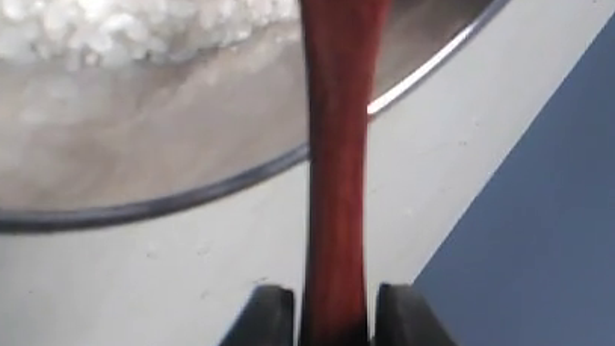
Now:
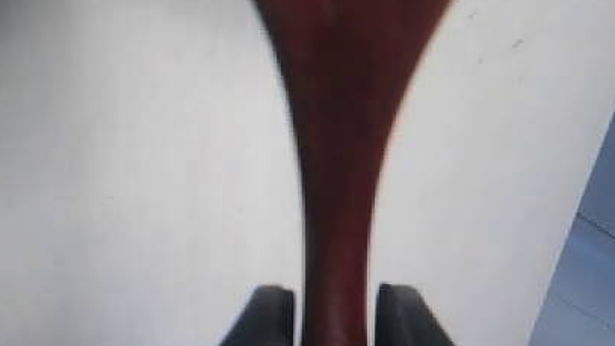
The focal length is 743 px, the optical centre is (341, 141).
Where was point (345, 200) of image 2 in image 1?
moved
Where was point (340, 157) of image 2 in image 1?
moved
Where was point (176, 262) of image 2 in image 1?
out of view
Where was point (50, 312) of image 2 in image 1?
out of view
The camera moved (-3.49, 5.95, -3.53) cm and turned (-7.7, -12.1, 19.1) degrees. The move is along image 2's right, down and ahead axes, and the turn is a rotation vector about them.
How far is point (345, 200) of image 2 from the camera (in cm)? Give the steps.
Same point in image 1: it moved, so can't triangulate
Depth by eye ≈ 8.9 cm
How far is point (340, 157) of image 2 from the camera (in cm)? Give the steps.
Same point in image 1: it moved, so can't triangulate
Depth by eye ≈ 8.7 cm
